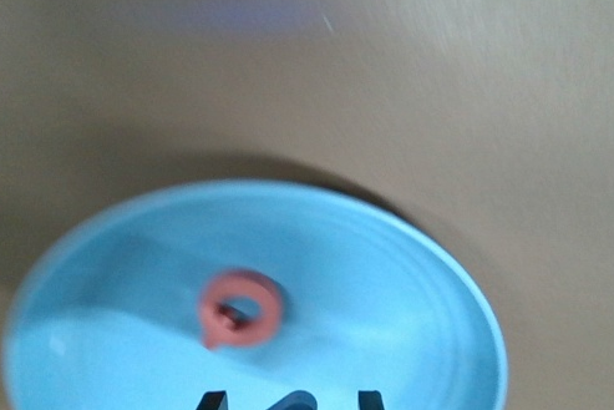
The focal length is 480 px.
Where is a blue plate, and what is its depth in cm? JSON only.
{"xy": [110, 369], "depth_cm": 20.5}
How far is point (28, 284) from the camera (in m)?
0.19
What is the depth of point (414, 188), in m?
0.17
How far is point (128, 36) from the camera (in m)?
0.15
